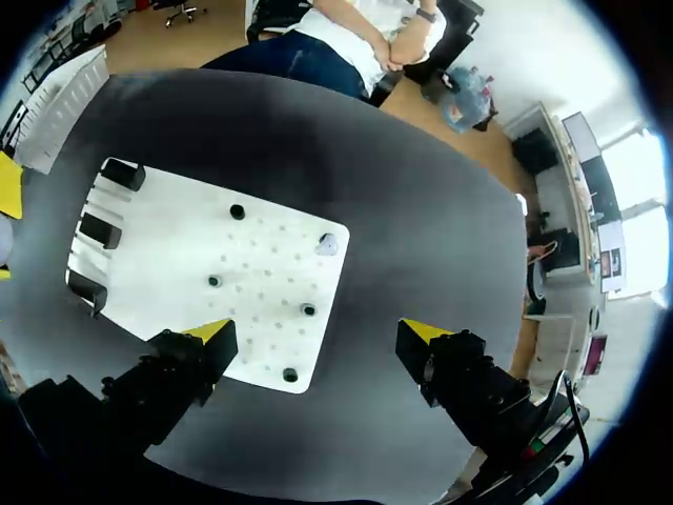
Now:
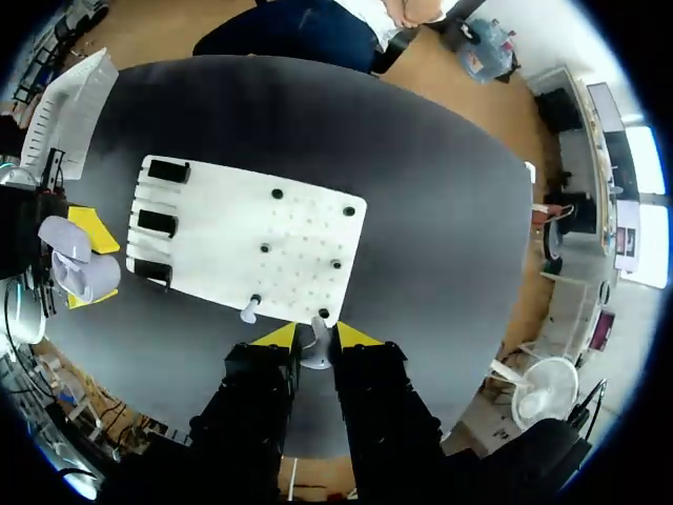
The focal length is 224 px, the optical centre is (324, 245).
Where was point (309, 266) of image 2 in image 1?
[272, 310]
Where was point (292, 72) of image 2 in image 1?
[275, 88]
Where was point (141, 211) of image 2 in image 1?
[85, 215]
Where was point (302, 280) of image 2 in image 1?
[261, 328]
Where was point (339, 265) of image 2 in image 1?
[311, 311]
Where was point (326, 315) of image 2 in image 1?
[293, 377]
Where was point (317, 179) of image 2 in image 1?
[289, 200]
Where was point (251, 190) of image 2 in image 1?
[207, 206]
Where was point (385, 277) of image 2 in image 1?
[373, 328]
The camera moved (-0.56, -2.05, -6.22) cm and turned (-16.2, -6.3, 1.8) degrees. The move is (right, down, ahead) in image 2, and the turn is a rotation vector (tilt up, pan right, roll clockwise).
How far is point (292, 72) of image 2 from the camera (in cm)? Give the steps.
Same point in image 1: (275, 88)
Lens distortion: too large to triangulate
Estimated depth ≈ 22.9 cm
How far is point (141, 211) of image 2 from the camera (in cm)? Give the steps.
Same point in image 1: (85, 215)
Lens distortion: too large to triangulate
Estimated depth ≈ 19.3 cm
